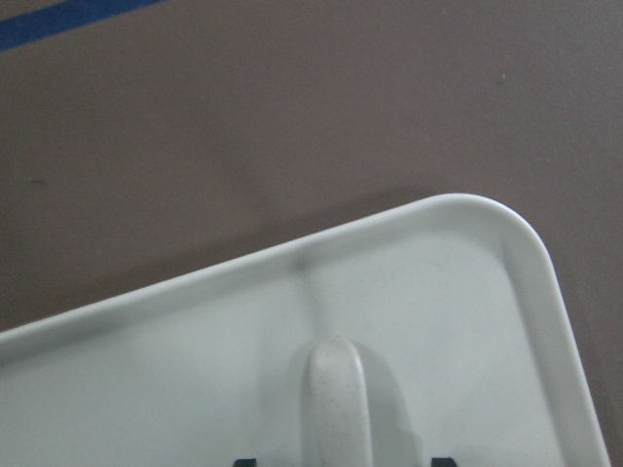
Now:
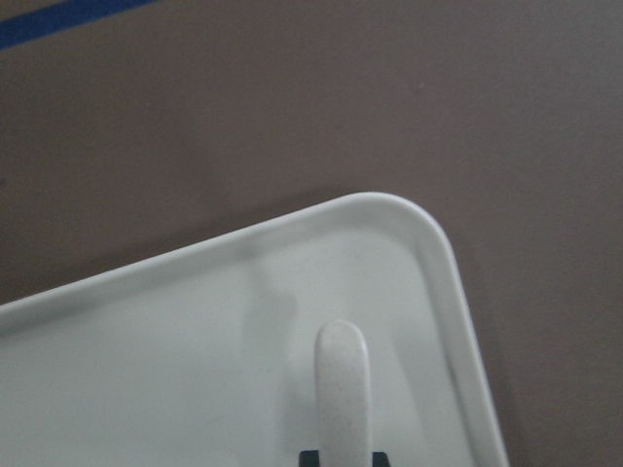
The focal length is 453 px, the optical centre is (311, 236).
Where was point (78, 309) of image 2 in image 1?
[126, 328]
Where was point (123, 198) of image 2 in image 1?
[175, 203]
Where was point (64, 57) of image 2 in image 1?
[110, 47]
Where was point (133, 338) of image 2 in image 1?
[188, 360]
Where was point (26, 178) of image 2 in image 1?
[69, 181]
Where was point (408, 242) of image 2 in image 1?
[495, 249]
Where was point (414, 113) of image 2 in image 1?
[497, 103]
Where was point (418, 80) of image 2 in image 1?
[500, 67]
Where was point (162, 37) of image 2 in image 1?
[217, 23]
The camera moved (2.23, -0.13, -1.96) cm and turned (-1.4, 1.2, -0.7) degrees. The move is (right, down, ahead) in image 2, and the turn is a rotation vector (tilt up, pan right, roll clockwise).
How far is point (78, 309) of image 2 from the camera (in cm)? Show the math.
Same point in image 1: (126, 328)
Lens distortion: small
Corrected for the turn = (126, 328) rotated by (1.4, -1.2, 0.7) degrees = (115, 315)
Disparity in x = 115 - 78 = 37 px
Pixels from centre = 115 - 311 = -196 px
Depth = (focal length * move right - pixels from centre * move ahead) / disparity = (453 * 2.23 - (-196) * (-1.96)) / 37 = (1010.19 - 384.16) / 37 = 626.03 / 37 = 16.9 cm
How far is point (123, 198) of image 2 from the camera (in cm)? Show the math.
Same point in image 1: (175, 203)
Lens distortion: small
Corrected for the turn = (175, 203) rotated by (1.4, -1.2, 0.7) degrees = (165, 190)
Disparity in x = 165 - 123 = 42 px
Pixels from centre = 165 - 311 = -146 px
Depth = (focal length * move right - pixels from centre * move ahead) / disparity = (453 * 2.23 - (-146) * (-1.96)) / 42 = (1010.19 - 286.16) / 42 = 724.03 / 42 = 17.2 cm
